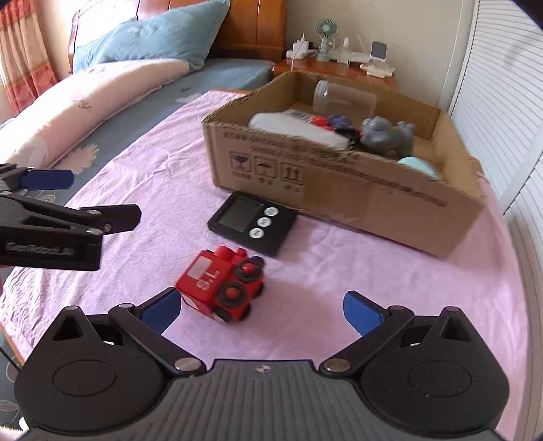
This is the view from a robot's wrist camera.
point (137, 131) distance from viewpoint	52.8 cm
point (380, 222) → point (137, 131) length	57.6 cm
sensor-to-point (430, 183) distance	15.2 cm
